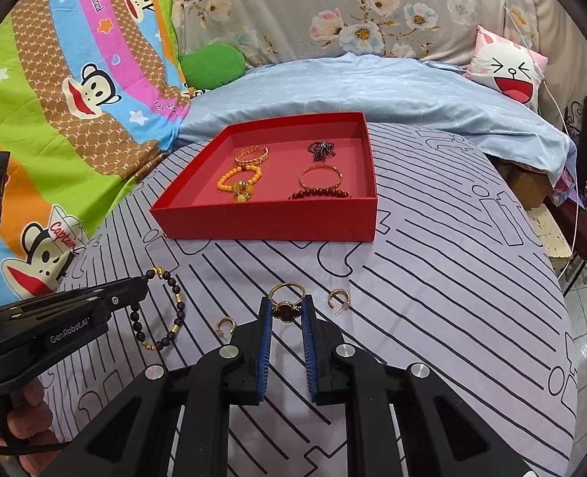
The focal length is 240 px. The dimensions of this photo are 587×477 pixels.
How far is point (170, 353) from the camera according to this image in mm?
175

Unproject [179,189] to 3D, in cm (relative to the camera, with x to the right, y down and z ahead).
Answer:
(-15.1, -6.6, 29.4)

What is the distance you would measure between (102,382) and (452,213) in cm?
40.8

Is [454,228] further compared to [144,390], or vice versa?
[454,228]

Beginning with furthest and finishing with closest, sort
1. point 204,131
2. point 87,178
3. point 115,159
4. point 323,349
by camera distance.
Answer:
point 204,131, point 115,159, point 87,178, point 323,349

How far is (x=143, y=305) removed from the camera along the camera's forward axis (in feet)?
0.708

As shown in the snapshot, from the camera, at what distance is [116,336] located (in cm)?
19.1

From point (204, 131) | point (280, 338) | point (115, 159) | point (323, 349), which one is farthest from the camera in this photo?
point (204, 131)

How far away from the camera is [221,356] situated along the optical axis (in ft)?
0.242

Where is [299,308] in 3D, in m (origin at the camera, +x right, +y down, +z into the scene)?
(0.003, 0.036, 0.122)

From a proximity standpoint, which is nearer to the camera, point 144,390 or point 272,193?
point 144,390

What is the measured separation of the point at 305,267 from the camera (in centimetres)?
21.6

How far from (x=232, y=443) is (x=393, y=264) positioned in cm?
19.2

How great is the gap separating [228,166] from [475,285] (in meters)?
0.379

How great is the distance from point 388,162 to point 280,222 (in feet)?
0.638

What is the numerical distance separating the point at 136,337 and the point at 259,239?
0.157 metres

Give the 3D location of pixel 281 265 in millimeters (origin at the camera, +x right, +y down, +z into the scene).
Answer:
(-11, 25, 222)

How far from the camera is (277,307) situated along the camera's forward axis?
4.92 inches

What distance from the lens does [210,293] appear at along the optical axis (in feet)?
0.702

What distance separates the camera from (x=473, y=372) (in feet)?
0.387

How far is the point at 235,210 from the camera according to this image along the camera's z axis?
0.716 ft

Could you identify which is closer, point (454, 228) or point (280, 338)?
point (280, 338)

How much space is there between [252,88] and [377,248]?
2.466 feet
